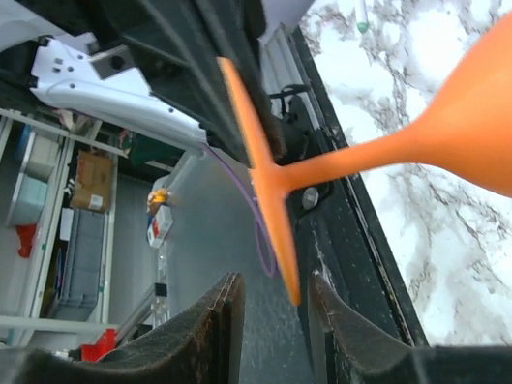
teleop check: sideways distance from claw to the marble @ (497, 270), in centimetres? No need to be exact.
Right by 17 cm
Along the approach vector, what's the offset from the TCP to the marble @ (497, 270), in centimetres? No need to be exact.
9 cm
